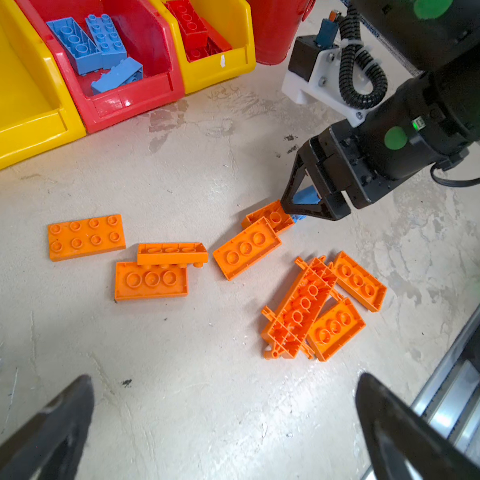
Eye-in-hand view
**Question:** Are the gripper's fingertips right or left of the red bin near (x=277, y=17) from this viewpoint?
1: right 2: left
**Answer:** 2

**Question:** Against the orange brick near (x=93, y=235) as a reference, what is the depth of the red bin near (x=277, y=17) relative to the camera? Select farther or closer.
1: closer 2: farther
**Answer:** 2

**Question:** Judging by the picture, is the orange brick near (x=93, y=235) right of the gripper or left of it?
1: left 2: right
**Answer:** 1

**Question:** So the gripper's too close to the red bin near (x=277, y=17) — which way should it move in the image, up or down?
1: down 2: up
**Answer:** 1

**Question:** Looking at the frame, which way is the red bin near (x=277, y=17) from the orange brick near (x=93, y=235), up or down?
1: up 2: down
**Answer:** 1

